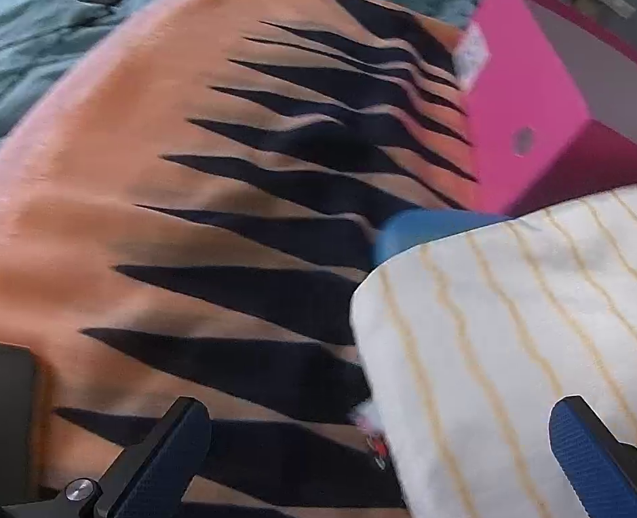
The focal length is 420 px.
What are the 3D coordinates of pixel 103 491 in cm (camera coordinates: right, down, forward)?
(-4.6, 4.5, 6.7)

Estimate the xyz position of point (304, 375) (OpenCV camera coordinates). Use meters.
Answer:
(-0.007, 0.051, 0.181)

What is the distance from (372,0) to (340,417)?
478 mm

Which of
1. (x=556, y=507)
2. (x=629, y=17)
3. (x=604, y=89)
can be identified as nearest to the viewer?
(x=556, y=507)

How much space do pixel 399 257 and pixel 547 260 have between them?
6.6cm

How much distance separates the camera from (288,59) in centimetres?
30.4

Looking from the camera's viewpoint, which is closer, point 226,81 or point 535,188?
point 535,188

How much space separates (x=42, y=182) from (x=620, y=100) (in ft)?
1.66

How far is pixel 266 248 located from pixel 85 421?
11.9 centimetres

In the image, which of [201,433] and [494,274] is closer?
[201,433]

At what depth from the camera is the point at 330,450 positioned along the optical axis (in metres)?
0.17

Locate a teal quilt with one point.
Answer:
(39, 56)

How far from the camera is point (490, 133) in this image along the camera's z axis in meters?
0.27

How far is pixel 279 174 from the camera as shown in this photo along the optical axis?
23.6 centimetres

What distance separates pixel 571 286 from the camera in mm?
152

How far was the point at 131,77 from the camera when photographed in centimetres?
25.8

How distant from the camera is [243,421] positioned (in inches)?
6.51

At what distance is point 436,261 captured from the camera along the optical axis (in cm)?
17.3

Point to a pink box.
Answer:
[522, 108]
